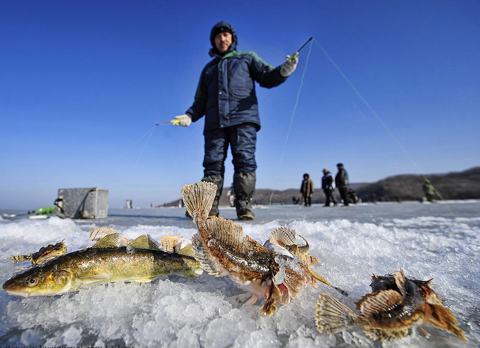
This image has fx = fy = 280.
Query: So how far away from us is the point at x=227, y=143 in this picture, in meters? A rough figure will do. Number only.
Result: 2.45
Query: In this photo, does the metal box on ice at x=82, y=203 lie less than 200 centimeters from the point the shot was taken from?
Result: no
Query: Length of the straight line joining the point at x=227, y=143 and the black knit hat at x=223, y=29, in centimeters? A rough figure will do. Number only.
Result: 107
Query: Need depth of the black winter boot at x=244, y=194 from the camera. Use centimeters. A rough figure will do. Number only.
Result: 231
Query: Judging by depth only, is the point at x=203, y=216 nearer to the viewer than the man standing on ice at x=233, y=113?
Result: yes
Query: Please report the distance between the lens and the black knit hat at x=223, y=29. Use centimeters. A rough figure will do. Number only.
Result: 257
